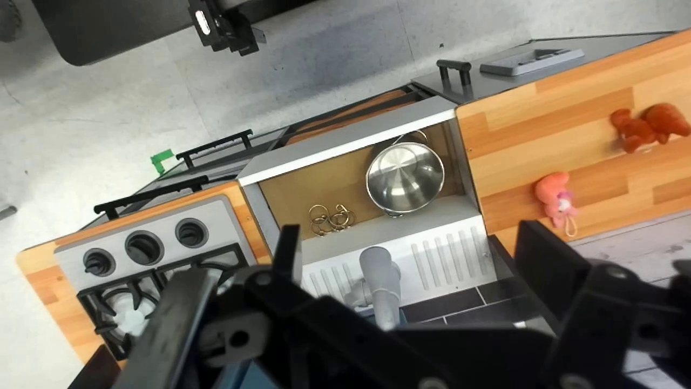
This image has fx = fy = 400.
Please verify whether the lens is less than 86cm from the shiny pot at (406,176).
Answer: yes
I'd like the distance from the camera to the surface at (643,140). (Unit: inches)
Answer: 19.7in
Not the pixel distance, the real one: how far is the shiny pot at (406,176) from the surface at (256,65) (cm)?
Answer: 63.4cm
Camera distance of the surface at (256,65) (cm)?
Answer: 106.8cm
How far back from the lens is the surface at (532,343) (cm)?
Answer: 9.0cm
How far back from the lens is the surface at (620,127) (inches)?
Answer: 20.5in
